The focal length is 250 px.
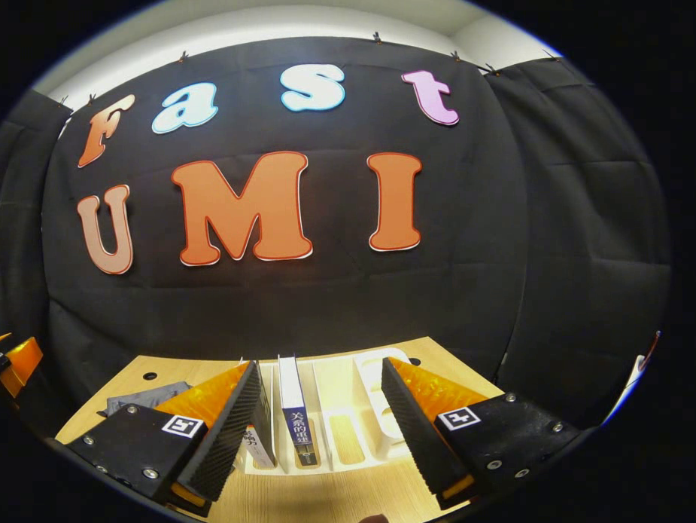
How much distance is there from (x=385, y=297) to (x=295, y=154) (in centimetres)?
54.7

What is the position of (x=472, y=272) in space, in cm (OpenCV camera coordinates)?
(46.2, 4.3, 80.2)

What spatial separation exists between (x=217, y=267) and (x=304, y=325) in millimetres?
327

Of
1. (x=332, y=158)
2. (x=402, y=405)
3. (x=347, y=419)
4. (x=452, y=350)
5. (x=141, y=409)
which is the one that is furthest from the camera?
(x=452, y=350)

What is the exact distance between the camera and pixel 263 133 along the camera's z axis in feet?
1.742

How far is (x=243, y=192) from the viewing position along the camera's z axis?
21.90 inches

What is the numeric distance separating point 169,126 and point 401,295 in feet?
3.118

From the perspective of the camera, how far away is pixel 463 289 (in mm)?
813

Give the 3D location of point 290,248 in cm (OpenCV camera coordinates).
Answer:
(-15.2, -4.0, 63.1)

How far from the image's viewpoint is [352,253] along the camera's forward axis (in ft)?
2.251

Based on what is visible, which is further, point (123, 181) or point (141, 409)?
point (123, 181)

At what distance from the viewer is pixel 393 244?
708 mm

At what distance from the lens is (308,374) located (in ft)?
1.484

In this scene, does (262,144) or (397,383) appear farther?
(262,144)

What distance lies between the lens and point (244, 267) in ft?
2.039

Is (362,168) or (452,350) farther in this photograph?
(452,350)

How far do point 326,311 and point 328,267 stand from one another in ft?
0.513

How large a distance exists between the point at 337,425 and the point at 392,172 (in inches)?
29.50

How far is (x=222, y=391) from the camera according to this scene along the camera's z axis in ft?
0.300

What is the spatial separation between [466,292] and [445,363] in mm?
313

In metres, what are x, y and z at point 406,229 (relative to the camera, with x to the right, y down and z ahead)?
(0.178, -0.108, 0.706)

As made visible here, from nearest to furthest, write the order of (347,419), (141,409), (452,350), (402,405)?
(141,409) < (402,405) < (347,419) < (452,350)

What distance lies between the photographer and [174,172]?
0.488m
